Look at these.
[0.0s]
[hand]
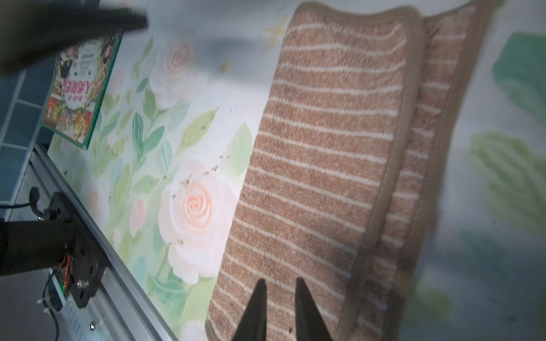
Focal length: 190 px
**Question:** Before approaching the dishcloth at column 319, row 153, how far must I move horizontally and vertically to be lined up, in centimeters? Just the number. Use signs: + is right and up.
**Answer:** [3.3, 3.7]

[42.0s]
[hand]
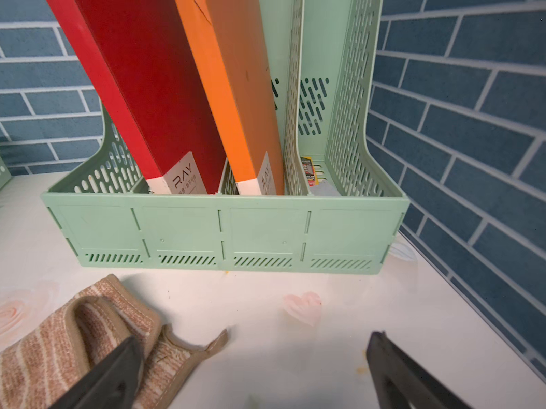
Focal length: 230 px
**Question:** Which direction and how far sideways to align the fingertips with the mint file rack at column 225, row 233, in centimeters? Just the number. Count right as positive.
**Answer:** -2.2

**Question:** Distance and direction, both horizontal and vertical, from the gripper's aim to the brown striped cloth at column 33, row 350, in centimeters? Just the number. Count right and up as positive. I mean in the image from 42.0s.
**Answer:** [-15.7, -7.3]

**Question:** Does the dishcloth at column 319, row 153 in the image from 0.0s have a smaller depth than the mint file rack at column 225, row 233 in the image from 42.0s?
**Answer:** Yes.

